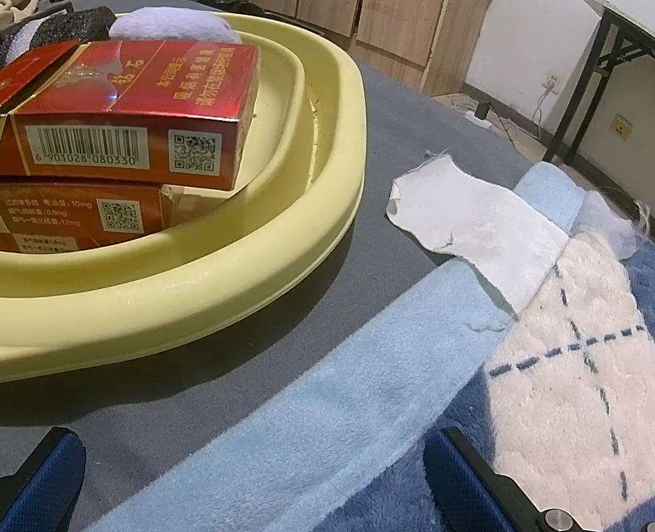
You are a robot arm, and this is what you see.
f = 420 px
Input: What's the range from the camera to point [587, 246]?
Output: about 20.7 centimetres
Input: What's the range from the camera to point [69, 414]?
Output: about 10.9 centimetres
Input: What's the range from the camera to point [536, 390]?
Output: about 14.7 centimetres
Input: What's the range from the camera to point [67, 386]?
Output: about 11.5 centimetres
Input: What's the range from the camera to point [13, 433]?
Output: about 9.8 centimetres
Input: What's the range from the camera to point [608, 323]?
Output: about 17.3 centimetres
